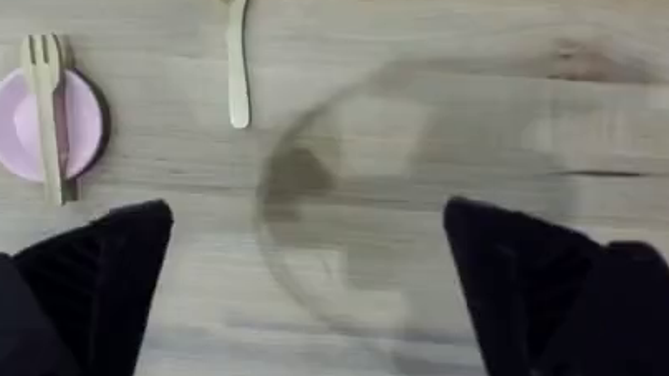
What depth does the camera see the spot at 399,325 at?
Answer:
16.2 inches
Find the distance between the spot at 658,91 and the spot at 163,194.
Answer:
12.9 inches
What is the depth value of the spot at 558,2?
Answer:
15.3 inches
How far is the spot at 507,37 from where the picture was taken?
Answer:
15.4 inches
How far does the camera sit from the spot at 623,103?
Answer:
15.5 inches
